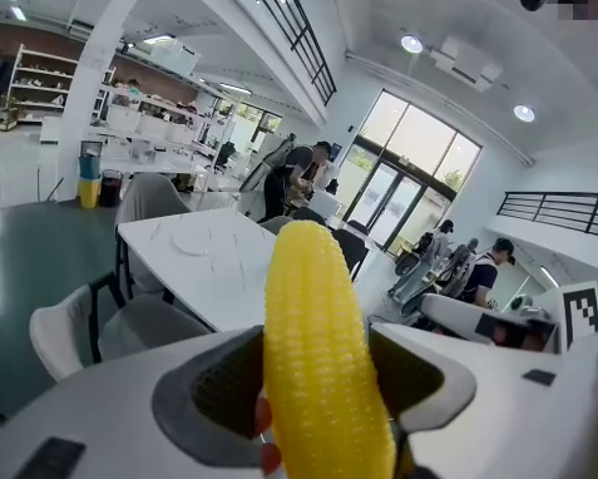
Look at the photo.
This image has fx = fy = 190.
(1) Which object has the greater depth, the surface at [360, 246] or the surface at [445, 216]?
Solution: The surface at [445, 216]
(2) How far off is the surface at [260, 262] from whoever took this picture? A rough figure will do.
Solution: 0.8 m
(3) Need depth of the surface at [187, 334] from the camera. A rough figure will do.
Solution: 0.7 m
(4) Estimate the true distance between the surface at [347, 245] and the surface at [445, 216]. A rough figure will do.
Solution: 4.7 m
